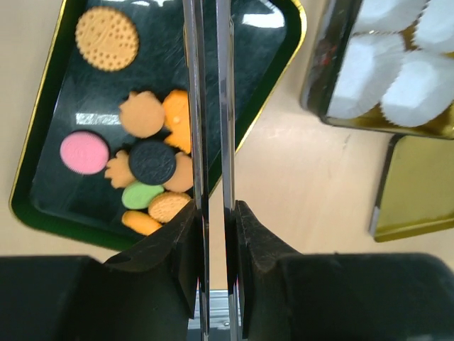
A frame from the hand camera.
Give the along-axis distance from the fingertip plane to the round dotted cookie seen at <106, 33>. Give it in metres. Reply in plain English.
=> In the pointing direction, the distance still to close between the jaws and the round dotted cookie seen at <106, 33> is 0.149 m.
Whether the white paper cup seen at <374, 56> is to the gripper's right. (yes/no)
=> yes
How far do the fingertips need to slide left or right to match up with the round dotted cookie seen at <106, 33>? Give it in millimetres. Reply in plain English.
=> I need to move sideways to line up with the round dotted cookie seen at <106, 33>, and the move is 93 mm left.
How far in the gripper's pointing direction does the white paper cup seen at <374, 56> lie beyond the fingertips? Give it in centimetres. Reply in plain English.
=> Ignoring sideways offset, the white paper cup seen at <374, 56> is ahead of the fingertips along the gripper's pointing direction by 18.0 cm.
